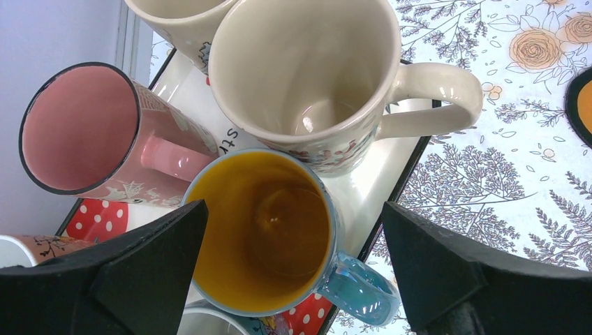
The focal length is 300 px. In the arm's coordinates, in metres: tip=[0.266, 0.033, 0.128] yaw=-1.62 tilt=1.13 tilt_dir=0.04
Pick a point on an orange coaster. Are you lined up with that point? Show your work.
Orange coaster: at (578, 100)
Going straight down, the gripper lands at: (320, 223)
Gap right in the picture ≈ 0.212 m
Gap up in the picture ≈ 0.096 m
Picture right, in the arm's axes = (cos(yaw), sin(yaw)) = (cos(-1.62), sin(-1.62)) = (-0.049, -0.999)
Picture up, in the arm's axes = (-sin(yaw), cos(yaw)) = (0.999, -0.049)
Move = gap right * picture right + gap up * picture up = 0.212 * (-0.049, -0.999) + 0.096 * (0.999, -0.049) = (0.086, -0.216) m
Goal = tip + move = (0.266, 0.033) + (0.086, -0.216) = (0.352, -0.183) m
Length of the move = sqrt(0.086^2 + (-0.216)^2) = 0.232 m
Lined up (within 0.02 m)? 0.232 >= 0.02, so no
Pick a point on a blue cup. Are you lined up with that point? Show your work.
Blue cup: at (243, 287)
Going straight down, the gripper lands at: (320, 223)
Gap right in the picture ≈ -0.037 m
Gap up in the picture ≈ -0.042 m
Picture right, in the arm's axes = (cos(yaw), sin(yaw)) = (cos(-1.62), sin(-1.62)) = (-0.049, -0.999)
Picture up, in the arm's axes = (-sin(yaw), cos(yaw)) = (0.999, -0.049)
Move = gap right * picture right + gap up * picture up = -0.037 * (-0.049, -0.999) + (-0.042) * (0.999, -0.049) = (-0.040, 0.039) m
Goal = tip + move = (0.266, 0.033) + (-0.040, 0.039) = (0.226, 0.072) m
Length of the move = sqrt((-0.040)^2 + 0.039^2) = 0.056 m
Lined up (within 0.02 m)? 0.056 >= 0.02, so no
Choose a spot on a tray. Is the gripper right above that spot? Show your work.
Tray: at (99, 219)
Going straight down, the gripper lands at: (320, 223)
Gap right in the picture ≈ -0.223 m
Gap up in the picture ≈ 0.007 m
Picture right, in the arm's axes = (cos(yaw), sin(yaw)) = (cos(-1.62), sin(-1.62)) = (-0.049, -0.999)
Picture up, in the arm's axes = (-sin(yaw), cos(yaw)) = (0.999, -0.049)
Move = gap right * picture right + gap up * picture up = -0.223 * (-0.049, -0.999) + 0.007 * (0.999, -0.049) = (0.018, 0.222) m
Goal = tip + move = (0.266, 0.033) + (0.018, 0.222) = (0.284, 0.255) m
Length of the move = sqrt(0.018^2 + 0.222^2) = 0.223 m
Lined up (within 0.02 m)? 0.223 >= 0.02, so no
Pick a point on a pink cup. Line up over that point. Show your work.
Pink cup: at (112, 146)
Going straight down, the gripper lands at: (320, 223)
Gap right in the picture ≈ -0.152 m
Gap up in the picture ≈ 0.056 m
Picture right, in the arm's axes = (cos(yaw), sin(yaw)) = (cos(-1.62), sin(-1.62)) = (-0.049, -0.999)
Picture up, in the arm's axes = (-sin(yaw), cos(yaw)) = (0.999, -0.049)
Move = gap right * picture right + gap up * picture up = -0.152 * (-0.049, -0.999) + 0.056 * (0.999, -0.049) = (0.063, 0.149) m
Goal = tip + move = (0.266, 0.033) + (0.063, 0.149) = (0.329, 0.182) m
Length of the move = sqrt(0.063^2 + 0.149^2) = 0.162 m
Lined up already (within 0.02 m)? 0.162 >= 0.02, so no
